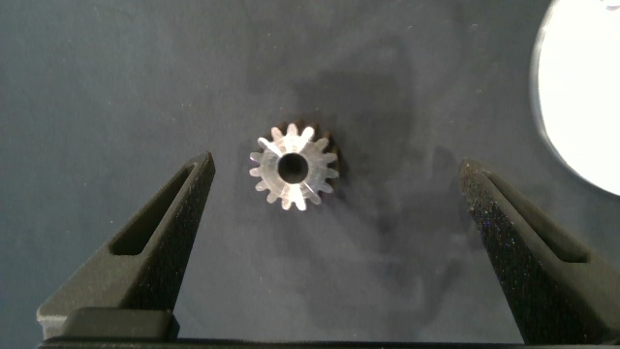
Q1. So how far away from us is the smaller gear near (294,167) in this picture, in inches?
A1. The depth is 6.0in.

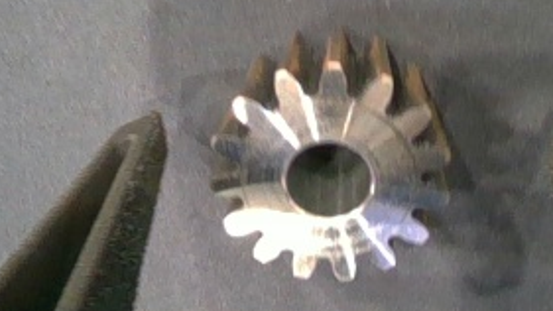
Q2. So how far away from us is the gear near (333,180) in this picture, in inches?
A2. The depth is 4.6in.

